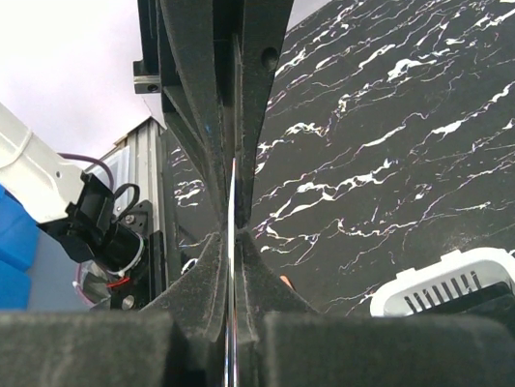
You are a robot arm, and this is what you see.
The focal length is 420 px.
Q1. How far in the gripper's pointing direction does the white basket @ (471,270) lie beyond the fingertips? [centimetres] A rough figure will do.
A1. 7 centimetres

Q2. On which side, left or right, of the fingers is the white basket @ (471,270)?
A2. right

